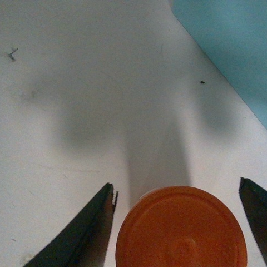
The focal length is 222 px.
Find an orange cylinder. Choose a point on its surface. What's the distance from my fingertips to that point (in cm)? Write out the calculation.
Where the fingertips would meet: at (166, 185), depth ≈ 10.0 cm
Orange cylinder: at (182, 230), depth ≈ 7.6 cm
Forward = object depth - fingertip depth = 7.6 - 10.0 = -2.4 cm
Right of the fingertips ≈ 0.3 cm
Down from the fingertips ≈ 1.0 cm
Straight-line distance = √(forward² + right² + down²) = √((-2.4)² + 0.3² + 1.0²) = 2.6 cm
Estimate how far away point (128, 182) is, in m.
0.15
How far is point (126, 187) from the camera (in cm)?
15.4
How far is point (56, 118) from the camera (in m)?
0.16
